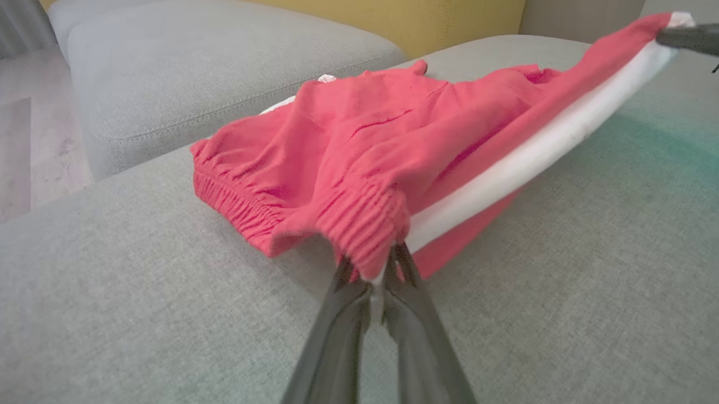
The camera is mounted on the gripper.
pixel column 674, row 108 depth value ... 0.280 m
pixel column 647, row 287 to pixel column 67, row 336 dist ... 0.277 m
est. distance pixel column 647, row 158 to pixel column 185, row 281 ... 0.313 m
sensor-to-pixel column 647, row 287 distance ... 0.144 m
